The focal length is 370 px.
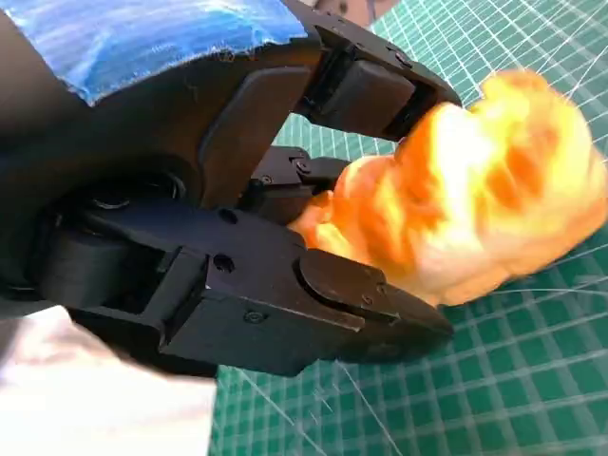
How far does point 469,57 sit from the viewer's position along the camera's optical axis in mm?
203

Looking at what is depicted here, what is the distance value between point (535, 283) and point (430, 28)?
198mm

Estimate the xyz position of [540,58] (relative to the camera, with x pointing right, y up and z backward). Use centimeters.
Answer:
(10.8, 7.8, -16.7)

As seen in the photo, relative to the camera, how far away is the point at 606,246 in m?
0.111

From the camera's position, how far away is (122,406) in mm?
384

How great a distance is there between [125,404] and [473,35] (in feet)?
1.463

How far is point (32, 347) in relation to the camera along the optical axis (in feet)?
1.167

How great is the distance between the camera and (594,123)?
0.435 feet

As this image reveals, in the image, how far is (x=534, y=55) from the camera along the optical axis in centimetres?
17.1

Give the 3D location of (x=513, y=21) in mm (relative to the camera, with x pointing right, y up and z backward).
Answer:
(111, 110, -194)

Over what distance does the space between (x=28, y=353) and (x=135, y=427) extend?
12.6 centimetres

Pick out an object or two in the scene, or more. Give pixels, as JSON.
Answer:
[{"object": "bread", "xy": [474, 200]}]

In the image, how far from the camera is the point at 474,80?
7.50 inches

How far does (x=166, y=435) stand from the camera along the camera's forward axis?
1.288 ft

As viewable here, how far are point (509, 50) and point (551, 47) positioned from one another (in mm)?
21
